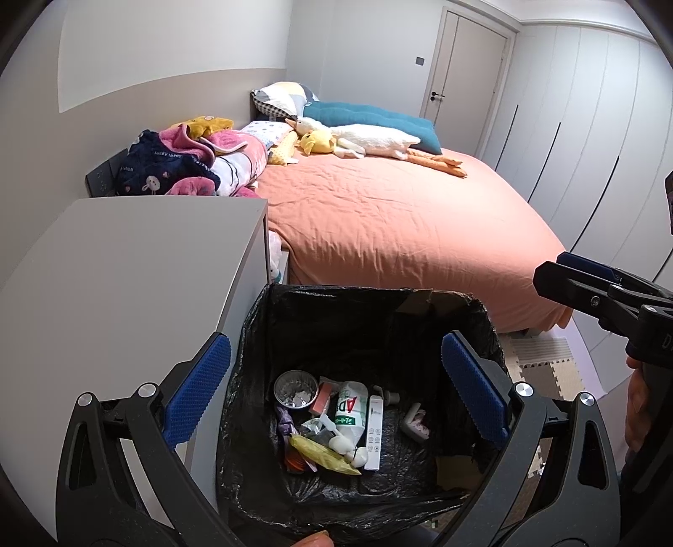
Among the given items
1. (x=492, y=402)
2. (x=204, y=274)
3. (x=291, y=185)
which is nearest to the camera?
(x=492, y=402)

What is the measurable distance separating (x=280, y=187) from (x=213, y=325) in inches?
34.56

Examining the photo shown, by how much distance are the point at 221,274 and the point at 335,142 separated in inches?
51.59

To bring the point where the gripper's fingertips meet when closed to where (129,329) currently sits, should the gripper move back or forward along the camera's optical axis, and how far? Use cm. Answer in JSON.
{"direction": "forward", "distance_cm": 6.2}

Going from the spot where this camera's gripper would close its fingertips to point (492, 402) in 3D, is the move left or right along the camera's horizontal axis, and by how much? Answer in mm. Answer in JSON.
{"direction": "right", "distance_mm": 49}

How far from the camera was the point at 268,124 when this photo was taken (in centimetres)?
140.3

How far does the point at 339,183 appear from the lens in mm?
1092

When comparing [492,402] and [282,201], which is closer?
[492,402]

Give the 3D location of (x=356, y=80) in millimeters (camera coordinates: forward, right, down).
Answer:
(2204, 197, -1962)

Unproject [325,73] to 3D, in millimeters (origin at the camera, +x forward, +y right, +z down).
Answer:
(2140, -128, -2015)

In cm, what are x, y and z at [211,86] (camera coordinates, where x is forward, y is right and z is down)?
(85.6, -57.2, -82.2)

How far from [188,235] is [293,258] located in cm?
50.6

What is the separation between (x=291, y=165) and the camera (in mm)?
1176

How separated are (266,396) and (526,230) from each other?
1.349 m

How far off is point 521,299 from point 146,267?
126.6 centimetres

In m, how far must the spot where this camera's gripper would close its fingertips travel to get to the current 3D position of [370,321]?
0.302

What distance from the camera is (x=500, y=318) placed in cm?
102.1

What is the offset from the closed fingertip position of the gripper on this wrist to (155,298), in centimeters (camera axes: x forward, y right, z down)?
(9.5, -19.5, -0.2)

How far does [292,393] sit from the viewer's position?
43.1 cm

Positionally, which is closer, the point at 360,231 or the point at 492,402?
the point at 492,402

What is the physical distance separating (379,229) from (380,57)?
2.374 meters

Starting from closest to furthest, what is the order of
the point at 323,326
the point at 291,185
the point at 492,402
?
the point at 492,402
the point at 323,326
the point at 291,185

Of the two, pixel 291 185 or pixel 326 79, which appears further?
pixel 326 79

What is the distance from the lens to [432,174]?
134.4 cm

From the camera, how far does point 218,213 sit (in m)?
0.347

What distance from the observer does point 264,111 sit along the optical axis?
4.908ft

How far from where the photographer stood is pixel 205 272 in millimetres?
264
